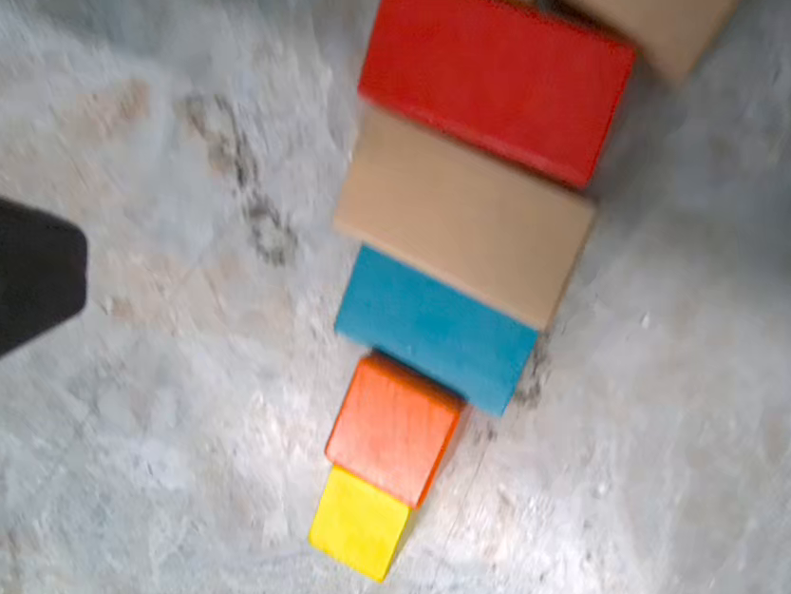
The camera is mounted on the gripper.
Query: Is the teal block at column 404, row 316 narrow enough to be grasped by fingers that can open only to 4.2 centimetres? True or false?
Result: true
Query: Does the yellow cube at column 360, row 525 measure less than 5 centimetres in width? True or false?
Result: true
Query: Would a finger opening of 5.9 centimetres be too small for the orange cube at column 398, row 418? True or false?
Result: false
Query: Looking at the frame, which way is the yellow cube at column 360, row 525 from the orange cube at column 398, row 418, up or down?
Result: down
